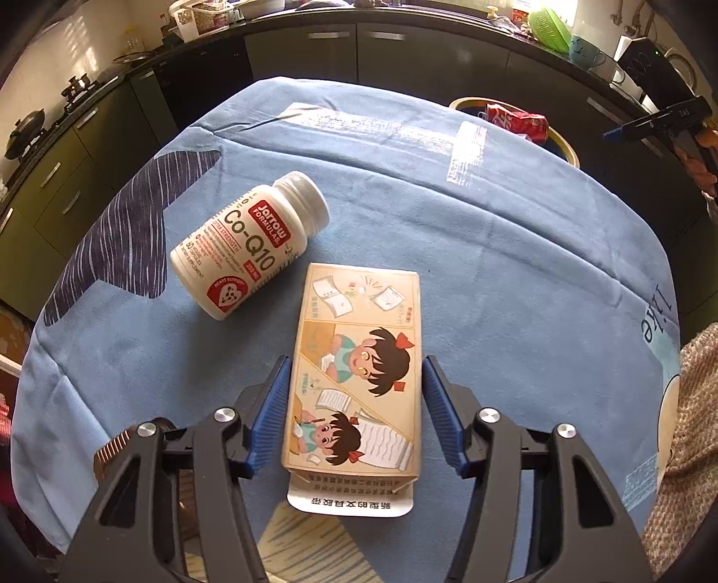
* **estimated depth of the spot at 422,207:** 178 mm
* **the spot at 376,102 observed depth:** 251 mm
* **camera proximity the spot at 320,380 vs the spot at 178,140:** The spot at 320,380
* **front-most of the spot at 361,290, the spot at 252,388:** The spot at 252,388
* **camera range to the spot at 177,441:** 62 mm
